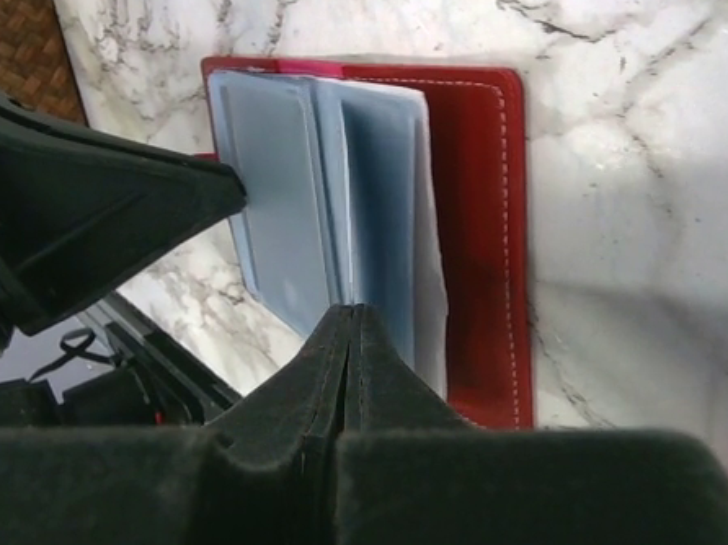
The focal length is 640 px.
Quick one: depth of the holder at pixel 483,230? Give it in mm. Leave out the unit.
160
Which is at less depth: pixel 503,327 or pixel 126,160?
pixel 503,327
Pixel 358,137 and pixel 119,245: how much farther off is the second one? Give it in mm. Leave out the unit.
59
